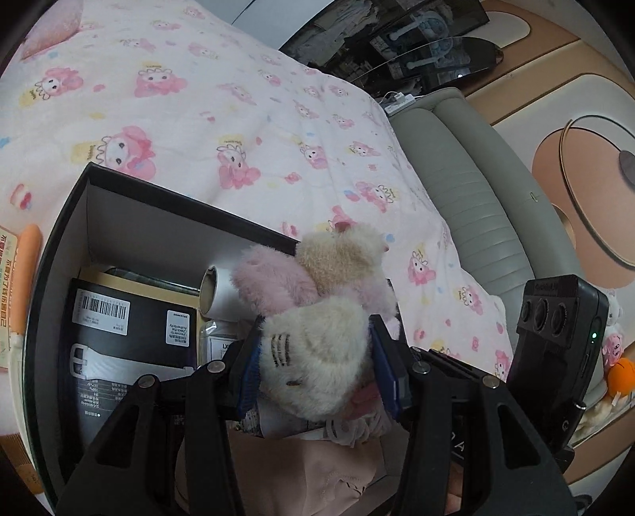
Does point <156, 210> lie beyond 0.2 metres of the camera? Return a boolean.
false
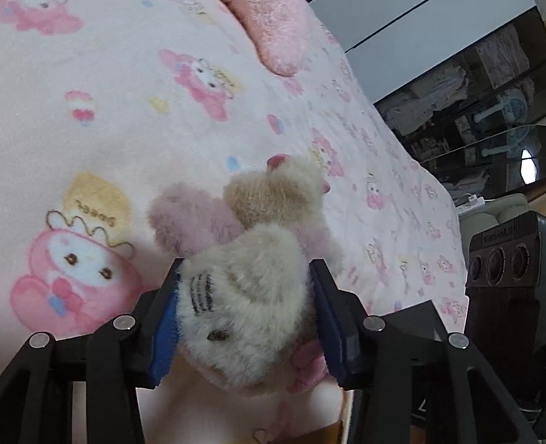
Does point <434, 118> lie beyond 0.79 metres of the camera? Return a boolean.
true
